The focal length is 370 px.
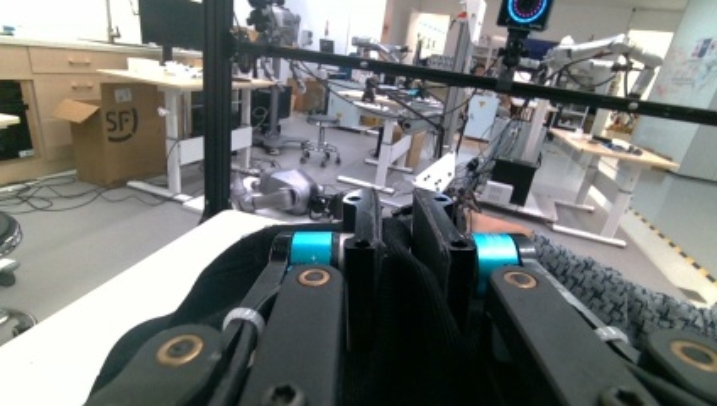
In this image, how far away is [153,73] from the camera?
2.23 metres

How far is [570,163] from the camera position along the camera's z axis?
352.7cm

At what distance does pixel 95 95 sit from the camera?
258.9 cm

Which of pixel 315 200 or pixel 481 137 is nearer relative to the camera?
pixel 315 200

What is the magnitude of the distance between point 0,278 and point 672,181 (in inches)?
238.95

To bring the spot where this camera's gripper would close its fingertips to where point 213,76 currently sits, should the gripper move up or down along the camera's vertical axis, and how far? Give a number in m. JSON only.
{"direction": "up", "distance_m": 0.480}

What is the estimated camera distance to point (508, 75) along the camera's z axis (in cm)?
104.8

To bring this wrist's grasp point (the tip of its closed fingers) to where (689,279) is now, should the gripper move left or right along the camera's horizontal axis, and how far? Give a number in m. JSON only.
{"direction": "right", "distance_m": 2.065}

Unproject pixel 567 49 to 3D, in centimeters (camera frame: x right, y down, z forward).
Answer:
(137.8, -100.7, 240.5)

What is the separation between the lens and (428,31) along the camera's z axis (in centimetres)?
514.7

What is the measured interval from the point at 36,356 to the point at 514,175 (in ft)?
9.29

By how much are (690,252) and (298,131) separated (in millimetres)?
3874

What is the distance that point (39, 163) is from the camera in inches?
92.91

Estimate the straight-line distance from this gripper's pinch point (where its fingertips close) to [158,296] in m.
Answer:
0.54

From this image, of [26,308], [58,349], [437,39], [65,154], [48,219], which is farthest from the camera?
[437,39]

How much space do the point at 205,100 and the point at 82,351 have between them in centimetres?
116.9

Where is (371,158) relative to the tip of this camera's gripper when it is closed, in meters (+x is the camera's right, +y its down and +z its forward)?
(0.128, -0.494, 3.934)

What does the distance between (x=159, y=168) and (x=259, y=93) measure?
1356 mm

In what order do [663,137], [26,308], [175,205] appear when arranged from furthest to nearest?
[663,137]
[175,205]
[26,308]

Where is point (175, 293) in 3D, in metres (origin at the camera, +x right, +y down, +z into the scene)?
(-0.276, 0.137, 0.550)

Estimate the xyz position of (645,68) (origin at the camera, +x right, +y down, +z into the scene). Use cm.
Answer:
(182.2, -85.2, 231.5)

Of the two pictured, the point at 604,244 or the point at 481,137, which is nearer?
the point at 604,244

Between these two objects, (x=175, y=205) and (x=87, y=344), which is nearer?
(x=87, y=344)

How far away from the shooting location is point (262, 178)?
232.5 centimetres

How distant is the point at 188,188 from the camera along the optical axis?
2544mm

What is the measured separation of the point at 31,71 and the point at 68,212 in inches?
37.79

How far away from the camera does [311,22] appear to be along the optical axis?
17.773ft
